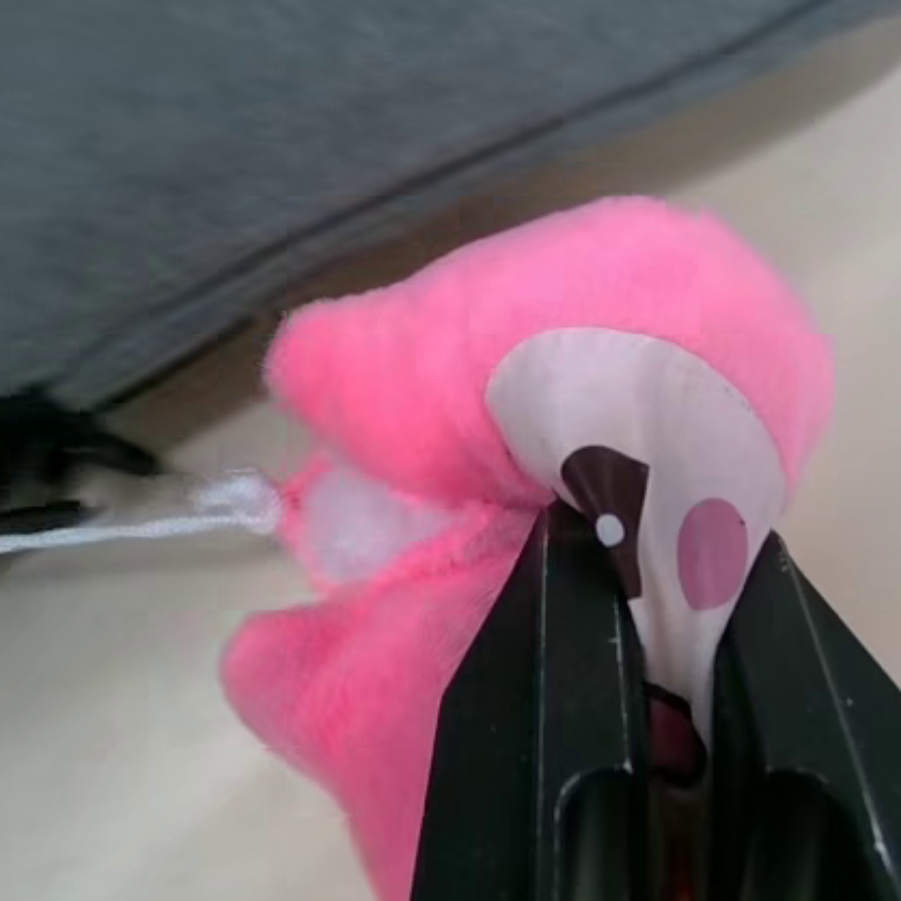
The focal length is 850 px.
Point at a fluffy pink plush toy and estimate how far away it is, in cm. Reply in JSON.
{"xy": [602, 356], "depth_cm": 8.1}
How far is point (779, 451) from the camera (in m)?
0.080
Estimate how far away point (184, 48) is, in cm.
11.1
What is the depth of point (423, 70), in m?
0.122
